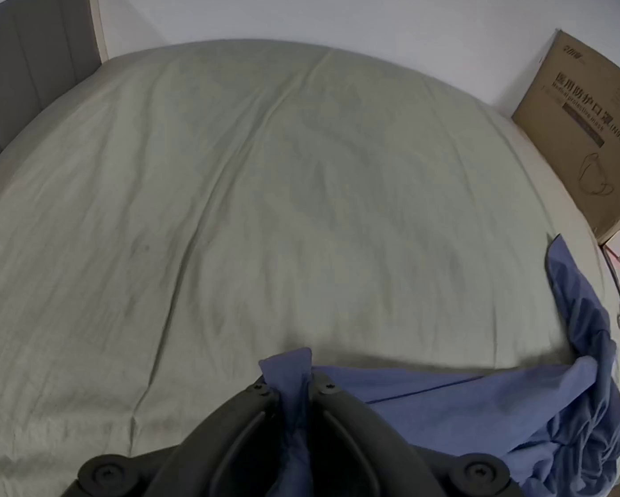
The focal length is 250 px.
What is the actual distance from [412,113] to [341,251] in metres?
0.328

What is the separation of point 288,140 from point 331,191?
78 mm

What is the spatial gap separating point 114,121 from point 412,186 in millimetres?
351

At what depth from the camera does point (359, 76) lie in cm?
43.0

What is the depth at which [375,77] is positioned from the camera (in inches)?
17.96

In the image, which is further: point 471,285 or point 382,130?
point 382,130

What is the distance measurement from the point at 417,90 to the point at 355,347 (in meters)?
0.583

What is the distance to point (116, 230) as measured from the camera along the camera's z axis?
0.143 meters

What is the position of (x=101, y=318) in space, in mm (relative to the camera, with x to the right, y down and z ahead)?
(-121, 38, 109)

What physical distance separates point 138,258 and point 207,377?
0.287 feet

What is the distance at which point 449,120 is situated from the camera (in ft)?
1.308

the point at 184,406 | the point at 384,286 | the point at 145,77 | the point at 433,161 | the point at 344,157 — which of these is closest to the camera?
the point at 184,406

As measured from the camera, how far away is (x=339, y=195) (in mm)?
199

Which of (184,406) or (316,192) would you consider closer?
(184,406)

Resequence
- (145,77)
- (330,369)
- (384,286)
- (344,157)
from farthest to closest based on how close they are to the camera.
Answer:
(145,77), (344,157), (384,286), (330,369)

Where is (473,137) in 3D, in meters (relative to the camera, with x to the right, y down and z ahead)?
(0.307, -0.213, 0.383)

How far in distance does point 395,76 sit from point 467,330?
0.603 m

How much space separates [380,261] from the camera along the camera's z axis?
169 millimetres

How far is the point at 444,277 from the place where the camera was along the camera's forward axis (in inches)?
6.83

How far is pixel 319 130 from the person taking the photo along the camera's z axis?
0.256m

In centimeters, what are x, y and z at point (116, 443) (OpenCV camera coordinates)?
(-9.6, 9.6, 7.4)

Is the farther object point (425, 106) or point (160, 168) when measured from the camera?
point (425, 106)

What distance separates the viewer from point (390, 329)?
0.466ft
